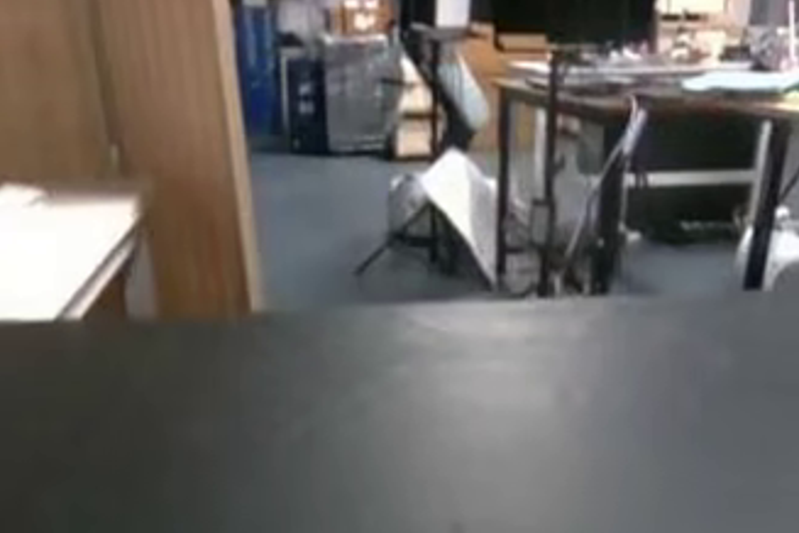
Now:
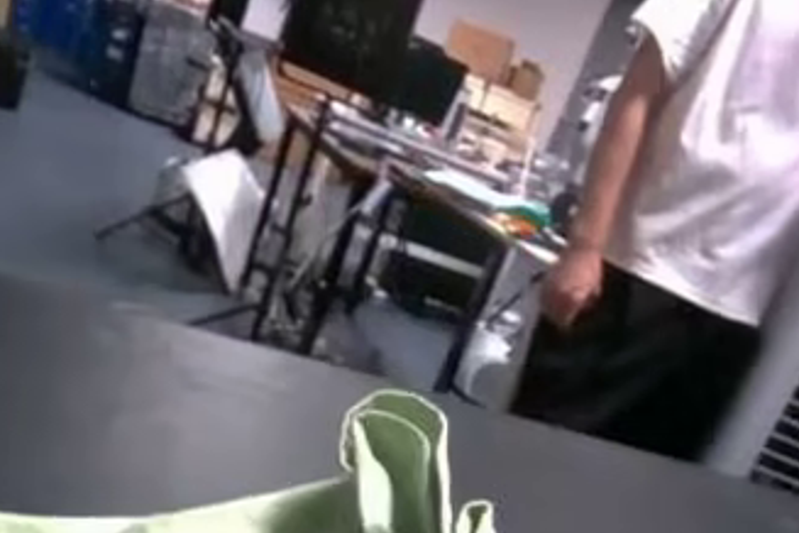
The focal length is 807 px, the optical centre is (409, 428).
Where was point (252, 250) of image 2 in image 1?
[501, 237]
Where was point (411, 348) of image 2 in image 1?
[693, 279]
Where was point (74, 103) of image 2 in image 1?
[282, 166]
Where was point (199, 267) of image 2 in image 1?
[453, 271]
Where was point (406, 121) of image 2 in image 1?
[612, 51]
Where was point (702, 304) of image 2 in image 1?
out of view
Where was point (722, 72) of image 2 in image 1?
out of view
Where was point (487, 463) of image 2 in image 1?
out of view
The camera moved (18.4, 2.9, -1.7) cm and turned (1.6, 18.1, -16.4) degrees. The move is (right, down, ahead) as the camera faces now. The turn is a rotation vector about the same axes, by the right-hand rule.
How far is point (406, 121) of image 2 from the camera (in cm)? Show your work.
Same point in image 1: (612, 51)
Lens distortion: small
With the camera's turn undone = (612, 51) rotated by (-1.6, -18.1, 16.4) degrees = (444, 128)
Shift in x = 444 - 406 = 38 px
Pixels from centre = 444 - 409 = 35 px
Depth = (focal length * move right - pixels from centre * move ahead) / shift = (807 * 18.4 - 35 * (-1.7)) / 38 = (14848.8 - (-59.5)) / 38 = 14908.3 / 38 = 392.3 cm
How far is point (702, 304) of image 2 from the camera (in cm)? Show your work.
Same point in image 1: out of view, so can't triangulate
Depth by eye: about 128.2 cm
